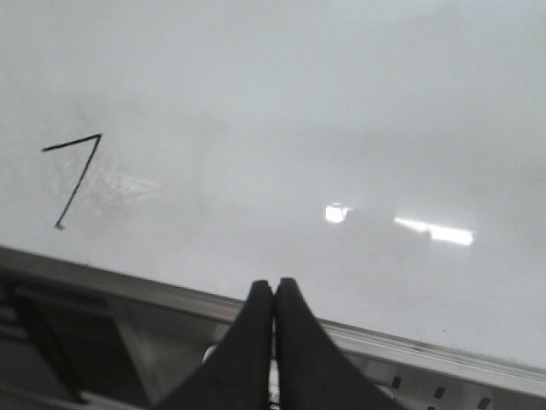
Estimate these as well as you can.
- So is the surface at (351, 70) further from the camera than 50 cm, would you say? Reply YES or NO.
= NO
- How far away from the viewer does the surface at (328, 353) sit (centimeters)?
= 7.7
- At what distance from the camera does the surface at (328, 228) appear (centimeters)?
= 31.8
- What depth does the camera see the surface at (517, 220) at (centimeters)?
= 28.8
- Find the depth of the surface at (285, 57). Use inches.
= 12.6
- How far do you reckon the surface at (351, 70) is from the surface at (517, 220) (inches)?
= 6.1
